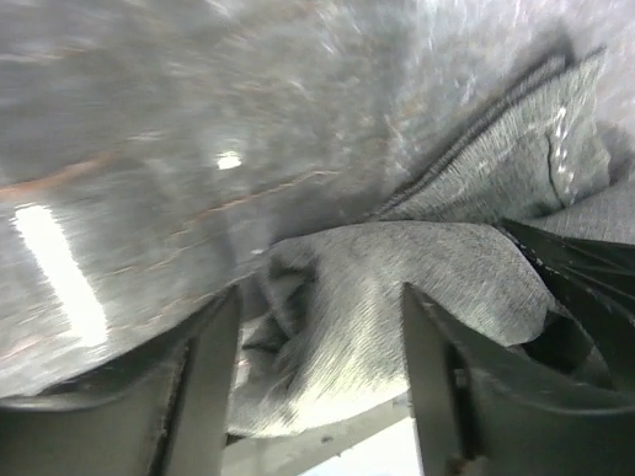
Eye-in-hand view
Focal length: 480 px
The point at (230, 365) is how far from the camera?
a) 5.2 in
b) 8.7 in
a) 5.2 in
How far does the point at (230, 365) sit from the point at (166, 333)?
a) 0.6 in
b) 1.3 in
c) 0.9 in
b) 1.3 in
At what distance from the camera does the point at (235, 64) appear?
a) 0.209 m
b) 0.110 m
b) 0.110 m
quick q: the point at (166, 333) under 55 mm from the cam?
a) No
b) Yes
a) No
